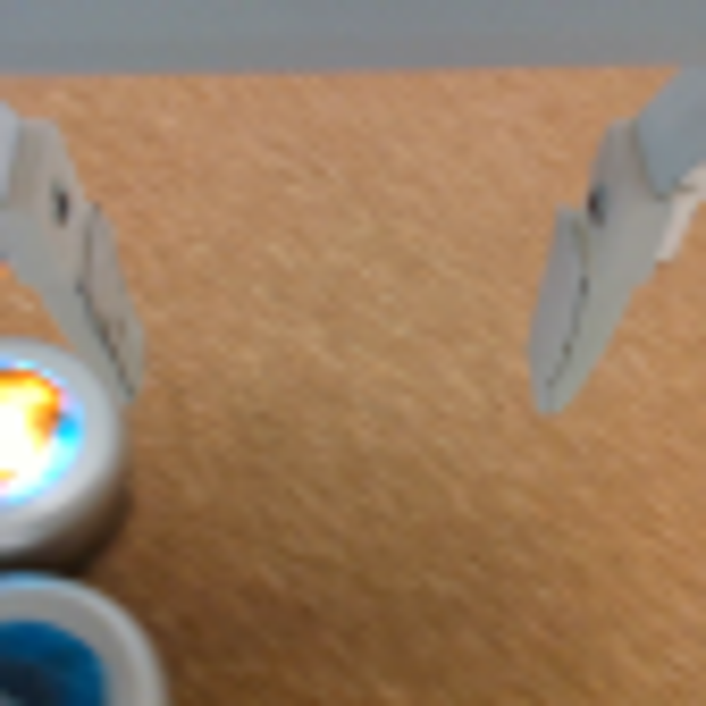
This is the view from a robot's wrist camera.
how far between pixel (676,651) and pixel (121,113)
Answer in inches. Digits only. 11.2
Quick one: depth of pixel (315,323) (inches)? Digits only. 12.3
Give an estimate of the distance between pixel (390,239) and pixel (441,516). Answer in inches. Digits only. 4.6
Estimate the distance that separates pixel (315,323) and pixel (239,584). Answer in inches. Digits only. 3.9
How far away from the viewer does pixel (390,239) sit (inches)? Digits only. 13.4
